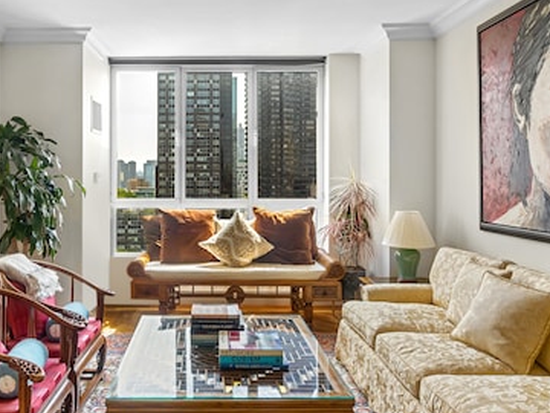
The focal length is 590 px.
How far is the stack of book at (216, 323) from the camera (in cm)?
344.9
